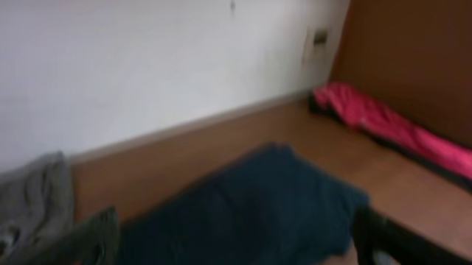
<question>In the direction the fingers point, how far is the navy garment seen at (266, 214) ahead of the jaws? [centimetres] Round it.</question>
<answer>About 29 cm.</answer>
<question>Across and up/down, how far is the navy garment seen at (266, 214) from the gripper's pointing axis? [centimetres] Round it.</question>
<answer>Right: 6 cm; down: 29 cm.</answer>
